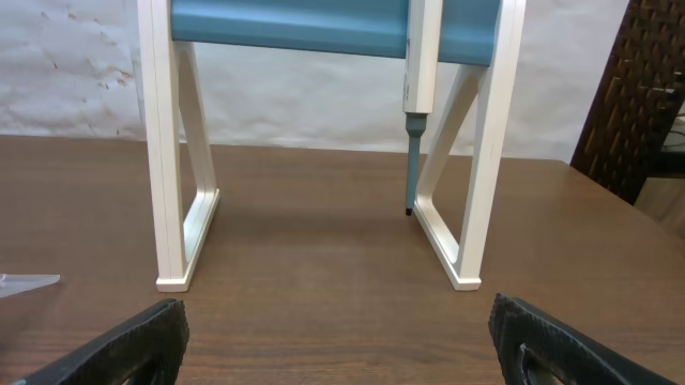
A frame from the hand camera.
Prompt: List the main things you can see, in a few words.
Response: White and blue frame, brown table, black gripper fingers, dark woven panel, pale wall

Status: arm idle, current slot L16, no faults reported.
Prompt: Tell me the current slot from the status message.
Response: Slot L16

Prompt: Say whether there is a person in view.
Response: No, there is no person in view.

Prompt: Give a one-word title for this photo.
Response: Tabletop

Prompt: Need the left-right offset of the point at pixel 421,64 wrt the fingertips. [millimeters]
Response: 56 mm to the right

